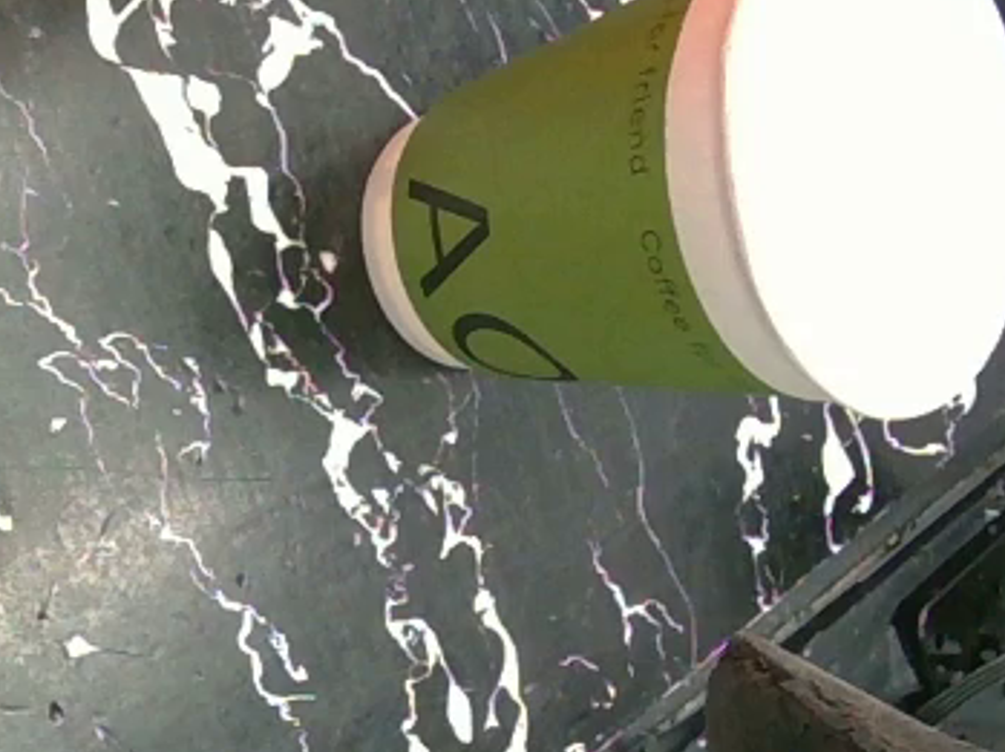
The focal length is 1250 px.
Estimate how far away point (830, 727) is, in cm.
11.3
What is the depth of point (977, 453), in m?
0.44
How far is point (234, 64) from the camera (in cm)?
25.6
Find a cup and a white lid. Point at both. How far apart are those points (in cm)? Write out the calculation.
Cup: pixel (701, 206), depth: about 18.9 cm
White lid: pixel (871, 142), depth: about 19.8 cm
Gap in the image plane: about 3.3 cm
Depth gap = 19.8 - 18.9 = 0.9 cm
Distance = sqrt(gap in the image plane^2 + depth gap^2) = sqrt(3.3^2 + 0.9^2) = 3.4 cm
